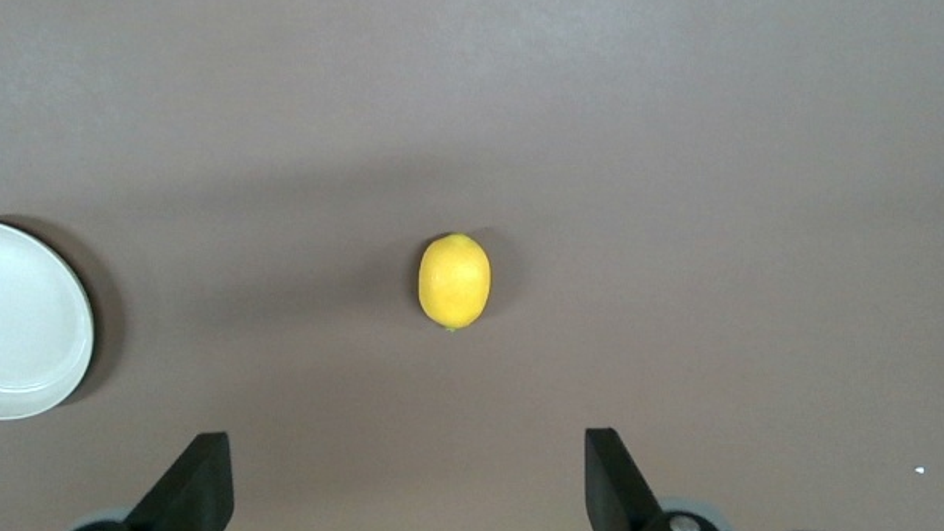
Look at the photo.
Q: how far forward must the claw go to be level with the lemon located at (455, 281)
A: 34.7 cm
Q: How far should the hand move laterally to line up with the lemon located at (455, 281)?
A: Right by 1.9 cm
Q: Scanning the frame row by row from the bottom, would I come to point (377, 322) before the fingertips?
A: No
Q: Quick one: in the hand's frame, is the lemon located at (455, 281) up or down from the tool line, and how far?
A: Down by 3.3 cm
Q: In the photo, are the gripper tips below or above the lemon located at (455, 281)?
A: Below
